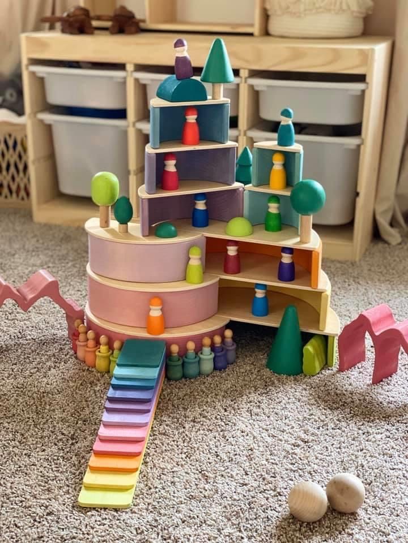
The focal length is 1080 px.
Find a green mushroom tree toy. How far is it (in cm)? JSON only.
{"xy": [307, 205], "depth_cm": 168.4}
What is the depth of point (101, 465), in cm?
147.4
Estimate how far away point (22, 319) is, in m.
1.920
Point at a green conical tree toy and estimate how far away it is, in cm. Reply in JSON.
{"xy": [287, 346], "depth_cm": 172.6}
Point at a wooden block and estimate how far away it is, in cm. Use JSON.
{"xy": [106, 498], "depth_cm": 143.8}
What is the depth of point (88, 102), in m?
2.359
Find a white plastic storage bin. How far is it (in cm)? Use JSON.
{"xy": [311, 98], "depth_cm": 217.7}
